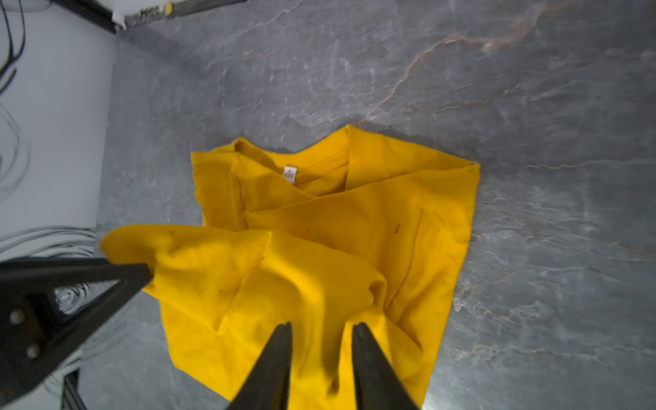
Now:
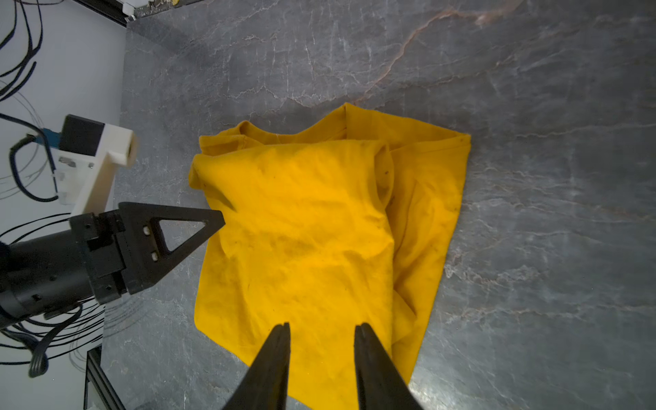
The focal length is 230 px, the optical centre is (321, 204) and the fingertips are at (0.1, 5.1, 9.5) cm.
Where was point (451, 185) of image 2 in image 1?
[460, 216]
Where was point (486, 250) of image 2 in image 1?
[497, 284]
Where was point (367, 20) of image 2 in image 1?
[370, 41]
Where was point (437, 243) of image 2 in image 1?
[446, 275]
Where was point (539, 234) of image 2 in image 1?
[553, 269]
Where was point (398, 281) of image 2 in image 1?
[403, 314]
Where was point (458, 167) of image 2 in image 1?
[467, 198]
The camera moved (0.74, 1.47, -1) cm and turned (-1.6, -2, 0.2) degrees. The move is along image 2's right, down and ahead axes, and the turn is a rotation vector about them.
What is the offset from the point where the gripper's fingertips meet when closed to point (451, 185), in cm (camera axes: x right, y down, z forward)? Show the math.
Match in image 1: (460, 216)
Lens distortion: small, but non-square pixels can throw off triangulation
Depth ≈ 15.6 cm
Right of the camera = (x − centre x) × depth ÷ focal length = (451 − 321) × 15.6 ÷ 230 = 8.8 cm
Down from the camera = (y − centre y) × depth ÷ focal length = (185 − 204) × 15.6 ÷ 230 = -1.3 cm
From the fingertips = (right, down, depth) − fingertips = (8.8, -1.3, 15.6) − (0.1, 5.1, 9.5) = (8.7, -6.4, 6.1) cm
If I closed now, would that point be between the fingertips? no
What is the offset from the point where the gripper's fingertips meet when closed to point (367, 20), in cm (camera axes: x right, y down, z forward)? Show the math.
Match in image 1: (370, 41)
Lens distortion: small
With the camera's turn undone = (370, 41) rotated by (1.6, 2, -0.2) degrees = (379, 30)
Parallax in x = 379 − 367 = 12 px
Pixels from centre = 379 − 321 = 58 px
Depth = (focal length × move right − pixels from centre × move ahead) ÷ parallax = (230 × 0.74 − 58 × (-1)) ÷ 12 = (170.2 − (-58)) ÷ 12 = 228.2 ÷ 12 = 19.0 cm
Right of the camera ≈ 3.8 cm
Down from the camera ≈ -14.2 cm
From the fingertips = (right, down, depth) − fingertips = (3.8, -14.2, 19.0) − (0.1, 5.1, 9.5) = (3.7, -19.3, 9.5) cm
If I closed now, would that point be between the fingertips? no
